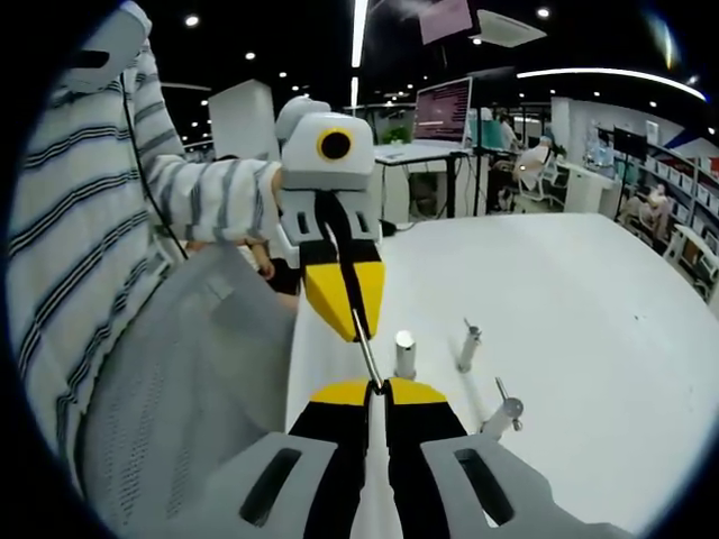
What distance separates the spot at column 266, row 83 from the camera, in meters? 3.363 m.
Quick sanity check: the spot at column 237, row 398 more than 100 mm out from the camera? Yep.
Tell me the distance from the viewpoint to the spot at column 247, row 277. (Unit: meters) 0.292 m.
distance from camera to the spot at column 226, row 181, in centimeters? 24.1 cm.
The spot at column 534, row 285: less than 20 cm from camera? Nope.
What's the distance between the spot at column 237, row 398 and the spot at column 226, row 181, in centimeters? 25.6 cm.
